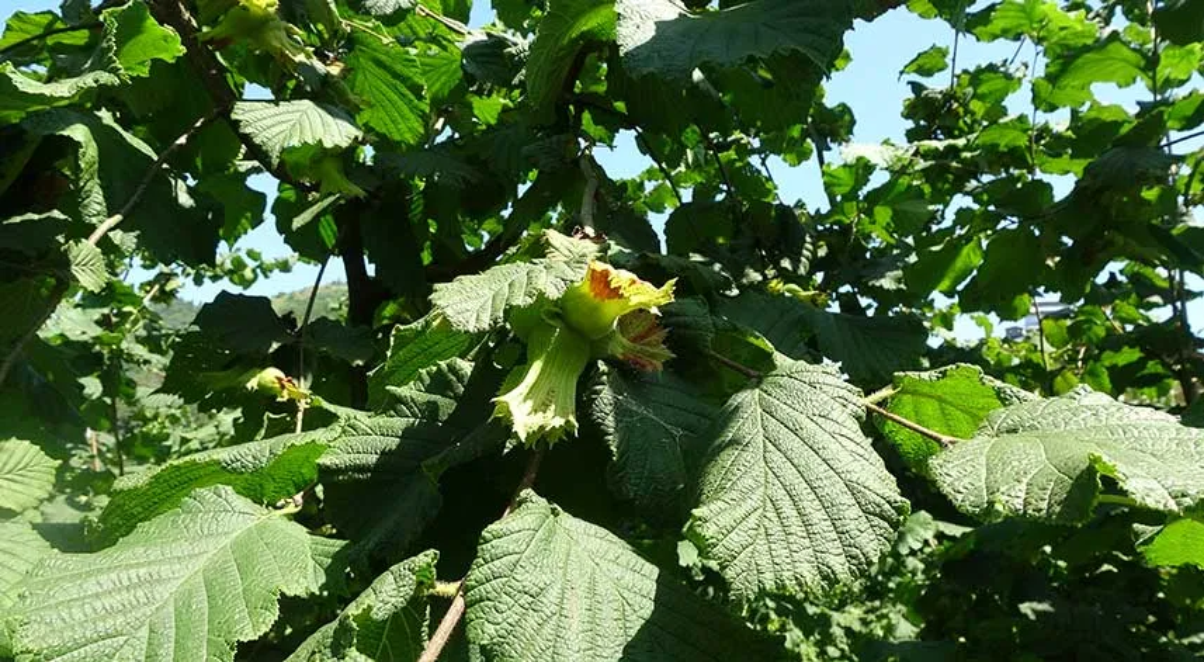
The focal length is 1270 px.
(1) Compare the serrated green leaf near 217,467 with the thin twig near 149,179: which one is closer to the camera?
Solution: The serrated green leaf is closer to the camera.
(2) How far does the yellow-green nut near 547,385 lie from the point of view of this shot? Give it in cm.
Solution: About 38.7 cm.
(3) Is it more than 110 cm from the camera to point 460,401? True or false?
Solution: False.
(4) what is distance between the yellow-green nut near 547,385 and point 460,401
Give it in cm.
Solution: approx 5.1 cm
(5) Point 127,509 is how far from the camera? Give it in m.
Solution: Close to 0.431 m.
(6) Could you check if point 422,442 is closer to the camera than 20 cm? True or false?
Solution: False.
